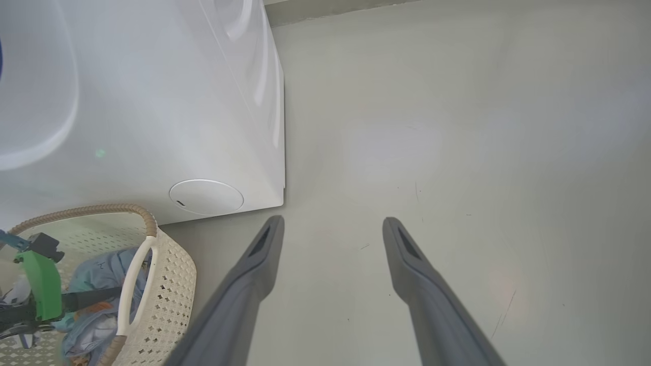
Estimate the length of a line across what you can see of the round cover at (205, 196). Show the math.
Real size ≈ 10.6 cm
Edges: (169, 194), (243, 200)
Size in the image = √((243 - 169)² + (200 - 194)²) = 74 px
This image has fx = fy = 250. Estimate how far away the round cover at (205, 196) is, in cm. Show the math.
Distance = focal length × real size / size in the image = 250 × 10.6 / 74 = 35.8 cm
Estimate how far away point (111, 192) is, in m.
0.35
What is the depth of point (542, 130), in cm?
44.7
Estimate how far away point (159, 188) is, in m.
0.35
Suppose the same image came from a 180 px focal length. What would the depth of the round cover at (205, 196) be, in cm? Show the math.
Distance = focal length × real size / size in the image = 180 × 10.6 / 74 = 25.8 cm
